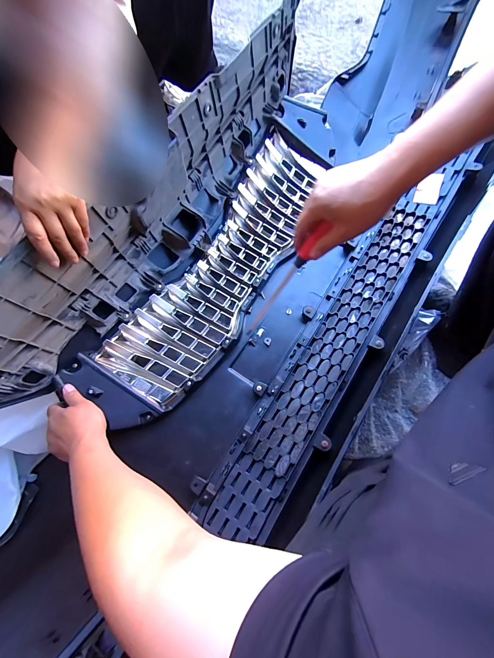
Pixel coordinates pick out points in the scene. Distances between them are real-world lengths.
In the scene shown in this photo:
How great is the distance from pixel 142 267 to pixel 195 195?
0.203 meters

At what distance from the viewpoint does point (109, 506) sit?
266 mm

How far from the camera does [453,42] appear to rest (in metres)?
0.639

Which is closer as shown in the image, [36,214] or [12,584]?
[36,214]

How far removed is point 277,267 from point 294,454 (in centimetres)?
40.6

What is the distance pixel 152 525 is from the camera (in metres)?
0.250

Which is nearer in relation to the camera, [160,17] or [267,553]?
[267,553]

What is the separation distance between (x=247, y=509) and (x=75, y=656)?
268 mm

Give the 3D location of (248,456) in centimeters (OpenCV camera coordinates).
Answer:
(0.3, 22.7, 49.1)

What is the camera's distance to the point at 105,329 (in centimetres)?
54.1

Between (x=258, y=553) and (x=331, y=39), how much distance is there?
4.064 ft

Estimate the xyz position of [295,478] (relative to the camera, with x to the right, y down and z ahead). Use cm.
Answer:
(8.4, 25.9, 47.7)

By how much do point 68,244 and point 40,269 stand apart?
55 millimetres

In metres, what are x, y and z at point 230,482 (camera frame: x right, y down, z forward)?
(-0.028, 0.265, 0.475)

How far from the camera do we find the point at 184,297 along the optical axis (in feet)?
1.992

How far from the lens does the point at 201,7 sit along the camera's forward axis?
0.469 meters

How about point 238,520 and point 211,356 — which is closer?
point 238,520

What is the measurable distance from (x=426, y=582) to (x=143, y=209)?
54.4 centimetres

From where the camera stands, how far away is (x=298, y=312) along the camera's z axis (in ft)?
2.042

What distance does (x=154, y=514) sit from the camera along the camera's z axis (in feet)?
0.865

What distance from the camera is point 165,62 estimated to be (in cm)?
57.9

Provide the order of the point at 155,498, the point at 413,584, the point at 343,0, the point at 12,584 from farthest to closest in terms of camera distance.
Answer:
1. the point at 343,0
2. the point at 12,584
3. the point at 155,498
4. the point at 413,584

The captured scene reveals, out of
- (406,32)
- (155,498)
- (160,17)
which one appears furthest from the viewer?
(406,32)
